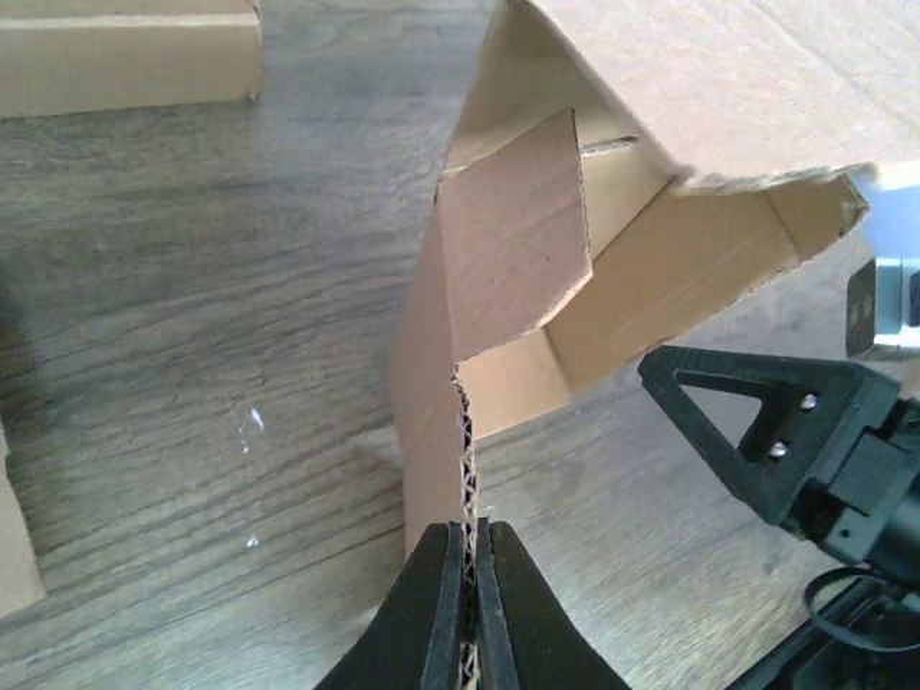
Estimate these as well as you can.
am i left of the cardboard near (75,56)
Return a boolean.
false
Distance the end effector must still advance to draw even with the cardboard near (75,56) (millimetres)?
Estimated 249 mm.
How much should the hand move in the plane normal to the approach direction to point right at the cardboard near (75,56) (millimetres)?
Move 200 mm left and 88 mm up.
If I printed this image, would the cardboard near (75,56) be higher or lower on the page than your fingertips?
In the image, the cardboard near (75,56) appears higher than the fingertips.
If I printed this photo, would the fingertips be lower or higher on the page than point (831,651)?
The fingertips are higher in the photo.
